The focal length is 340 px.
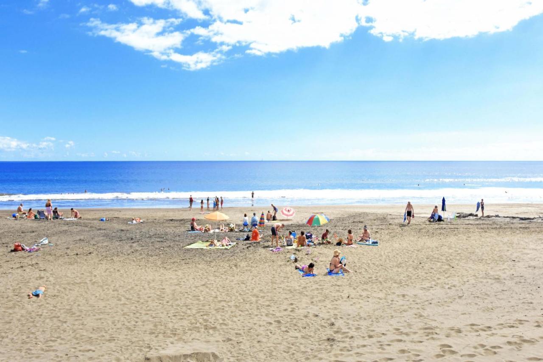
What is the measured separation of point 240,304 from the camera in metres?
8.84

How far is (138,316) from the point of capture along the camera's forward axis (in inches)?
320

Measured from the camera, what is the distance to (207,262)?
42.6 feet

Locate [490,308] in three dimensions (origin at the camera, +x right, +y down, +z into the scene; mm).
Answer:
(5168, 3012, 8031)

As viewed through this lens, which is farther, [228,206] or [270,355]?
[228,206]

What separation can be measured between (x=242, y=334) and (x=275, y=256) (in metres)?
6.53

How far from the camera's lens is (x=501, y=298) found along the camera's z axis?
860cm

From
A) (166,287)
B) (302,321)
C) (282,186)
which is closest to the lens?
(302,321)

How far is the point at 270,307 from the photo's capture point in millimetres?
8602

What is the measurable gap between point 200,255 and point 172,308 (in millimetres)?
5489

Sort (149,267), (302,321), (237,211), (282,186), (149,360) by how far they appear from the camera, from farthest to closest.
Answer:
1. (282,186)
2. (237,211)
3. (149,267)
4. (302,321)
5. (149,360)

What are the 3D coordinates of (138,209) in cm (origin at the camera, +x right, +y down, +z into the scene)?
(-1292, 281, 3319)

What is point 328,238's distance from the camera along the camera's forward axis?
1703 cm

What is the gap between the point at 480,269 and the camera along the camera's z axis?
36.5 ft

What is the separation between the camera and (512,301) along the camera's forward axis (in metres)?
8.44

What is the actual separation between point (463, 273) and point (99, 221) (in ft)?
74.6

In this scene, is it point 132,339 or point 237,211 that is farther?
point 237,211

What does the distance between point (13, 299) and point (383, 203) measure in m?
35.7

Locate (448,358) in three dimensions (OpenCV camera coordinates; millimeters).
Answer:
(3082, 3086, 5926)

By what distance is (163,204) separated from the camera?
129 feet

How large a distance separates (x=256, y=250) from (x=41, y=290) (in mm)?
7933

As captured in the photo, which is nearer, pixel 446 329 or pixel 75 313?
pixel 446 329

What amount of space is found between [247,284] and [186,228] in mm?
11924
